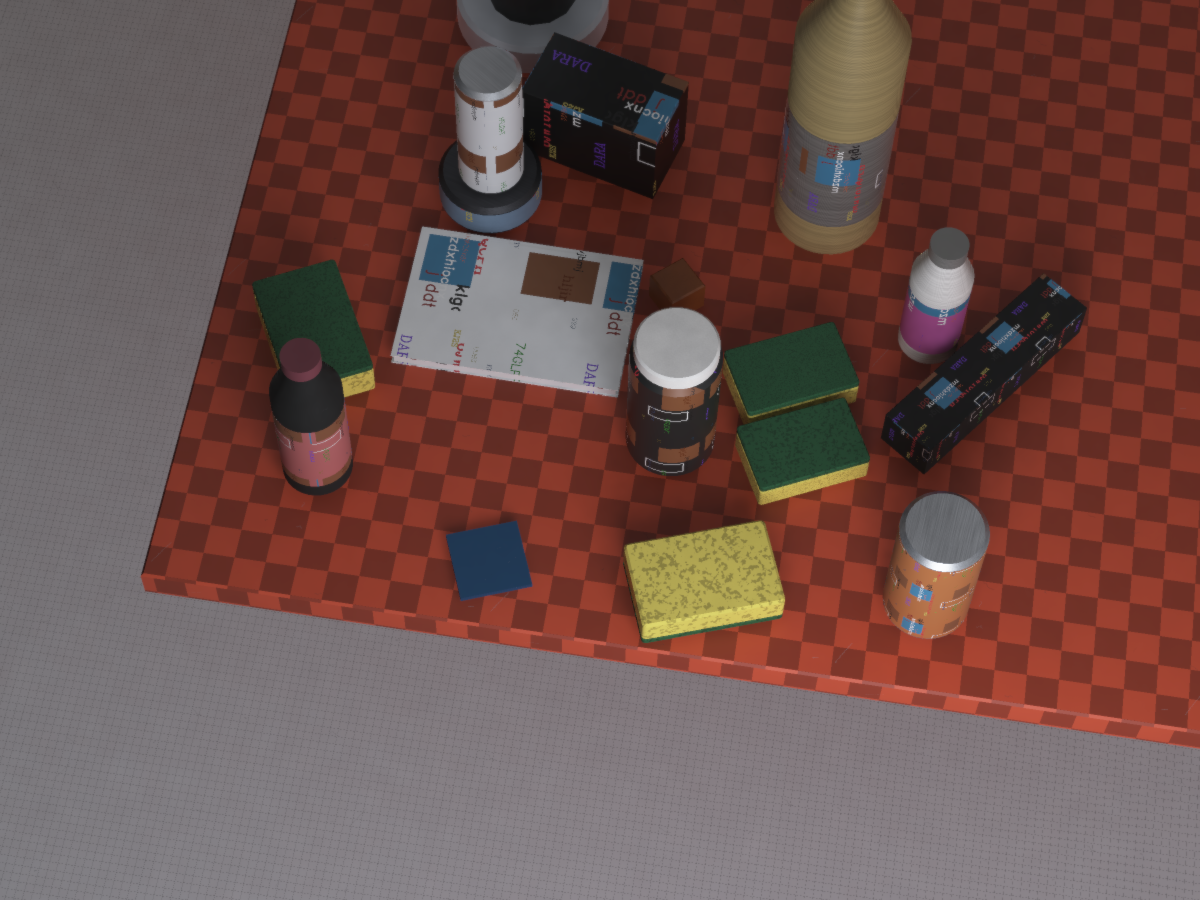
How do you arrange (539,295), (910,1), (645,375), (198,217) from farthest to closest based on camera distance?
1. (198,217)
2. (910,1)
3. (539,295)
4. (645,375)

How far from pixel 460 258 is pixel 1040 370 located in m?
0.477

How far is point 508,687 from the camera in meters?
2.891

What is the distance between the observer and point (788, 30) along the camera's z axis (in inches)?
91.50

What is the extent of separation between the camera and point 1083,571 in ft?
6.803

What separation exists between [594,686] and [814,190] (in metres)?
0.901

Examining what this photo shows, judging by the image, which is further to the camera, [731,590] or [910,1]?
[910,1]

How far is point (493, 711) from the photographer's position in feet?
9.440

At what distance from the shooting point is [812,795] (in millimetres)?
2836

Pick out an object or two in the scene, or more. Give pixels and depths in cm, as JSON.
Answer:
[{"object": "sponge", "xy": [790, 373], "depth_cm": 212.0}, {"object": "box", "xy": [604, 115], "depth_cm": 217.6}]

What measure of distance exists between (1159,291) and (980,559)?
14.70 inches

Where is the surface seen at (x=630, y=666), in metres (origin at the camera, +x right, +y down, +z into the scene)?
(0.033, 0.234, 2.905)

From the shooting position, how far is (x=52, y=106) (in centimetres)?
325.6

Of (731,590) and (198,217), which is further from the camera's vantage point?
(198,217)

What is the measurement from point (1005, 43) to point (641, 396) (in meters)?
0.539

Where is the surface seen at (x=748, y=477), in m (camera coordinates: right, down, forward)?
(0.116, 0.022, 2.105)

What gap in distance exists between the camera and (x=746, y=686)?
289.6 centimetres

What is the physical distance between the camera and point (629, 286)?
85.88 inches
